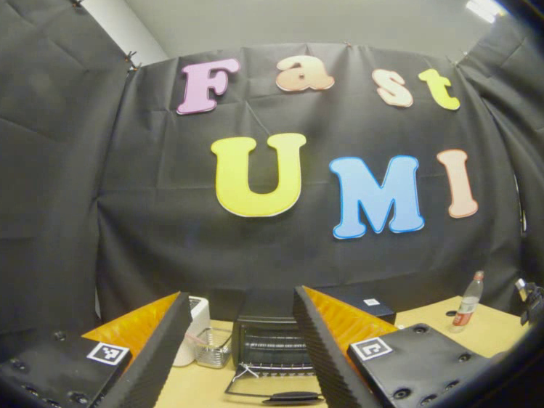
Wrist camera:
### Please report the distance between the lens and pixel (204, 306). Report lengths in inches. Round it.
22

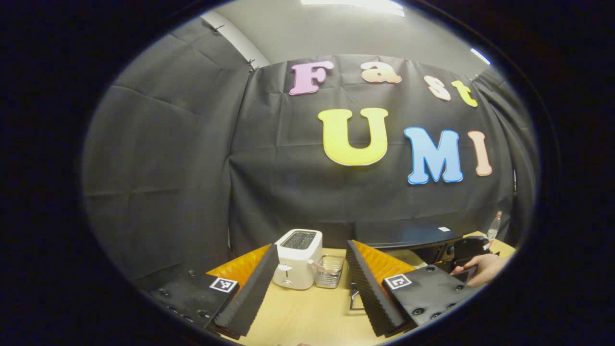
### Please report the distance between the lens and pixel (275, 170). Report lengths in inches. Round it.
30

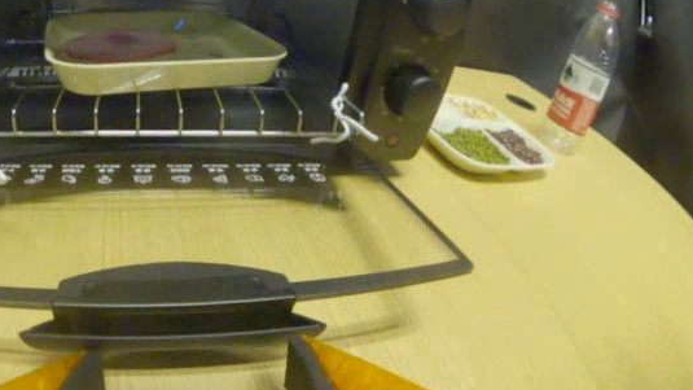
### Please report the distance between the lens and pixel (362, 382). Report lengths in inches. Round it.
5

